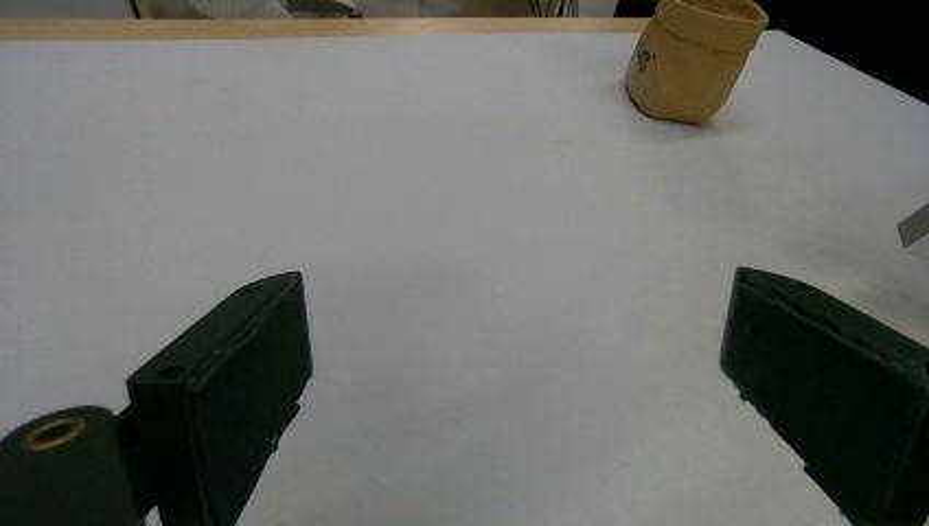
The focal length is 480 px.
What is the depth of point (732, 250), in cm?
25.4
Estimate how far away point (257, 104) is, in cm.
28.8
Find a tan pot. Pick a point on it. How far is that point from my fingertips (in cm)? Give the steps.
Where the fingertips would meet: at (505, 294), depth ≈ 11.4 cm
Tan pot: at (697, 38), depth ≈ 30.5 cm
Forward = object depth − fingertip depth = 30.5 − 11.4 = 19.1 cm
Right of the fingertips ≈ 14.1 cm
Down from the fingertips ≈ -15.3 cm
Straight-line distance = √(forward² + right² + down²) = √(19.1² + 14.1² + (-15.3)²) = 28.2 cm
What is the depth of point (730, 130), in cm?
35.8
